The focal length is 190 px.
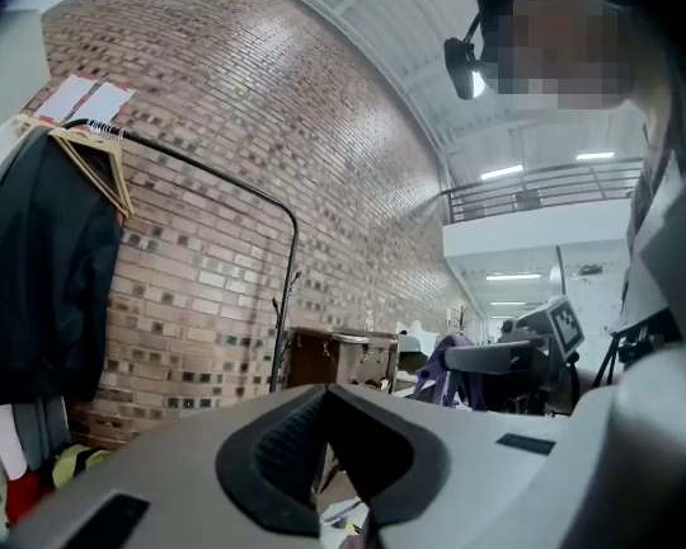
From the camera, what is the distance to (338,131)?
1.459 metres

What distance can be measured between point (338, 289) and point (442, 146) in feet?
17.255

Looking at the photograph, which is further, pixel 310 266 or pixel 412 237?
pixel 412 237

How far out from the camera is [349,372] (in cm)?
70.7

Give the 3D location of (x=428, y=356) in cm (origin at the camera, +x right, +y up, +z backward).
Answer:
(52.8, -48.9, -106.5)

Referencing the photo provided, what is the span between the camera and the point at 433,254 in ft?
9.674

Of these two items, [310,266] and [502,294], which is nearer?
[310,266]

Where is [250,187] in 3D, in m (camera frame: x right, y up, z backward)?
(-0.351, 0.346, -0.669)

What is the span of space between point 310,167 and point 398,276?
1310 mm

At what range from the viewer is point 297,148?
1.122 metres

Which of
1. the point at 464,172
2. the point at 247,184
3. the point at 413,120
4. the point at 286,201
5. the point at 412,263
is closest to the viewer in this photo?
the point at 247,184

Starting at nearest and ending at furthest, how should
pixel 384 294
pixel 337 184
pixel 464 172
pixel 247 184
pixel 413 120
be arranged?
pixel 247 184 → pixel 337 184 → pixel 384 294 → pixel 413 120 → pixel 464 172

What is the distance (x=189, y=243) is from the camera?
2.145 feet

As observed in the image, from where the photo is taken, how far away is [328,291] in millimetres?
1208

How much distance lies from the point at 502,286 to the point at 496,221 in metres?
2.430

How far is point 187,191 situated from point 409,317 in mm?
2207

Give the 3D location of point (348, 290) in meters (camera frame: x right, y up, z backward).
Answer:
(0.041, -0.112, -1.354)

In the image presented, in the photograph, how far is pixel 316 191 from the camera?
1.211 m

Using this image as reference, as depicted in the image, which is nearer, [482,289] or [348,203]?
[348,203]

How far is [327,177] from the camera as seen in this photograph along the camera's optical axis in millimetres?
1299

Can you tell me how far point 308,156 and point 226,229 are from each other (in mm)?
771

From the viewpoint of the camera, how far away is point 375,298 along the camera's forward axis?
160.3 centimetres

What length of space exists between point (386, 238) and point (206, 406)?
1.839m
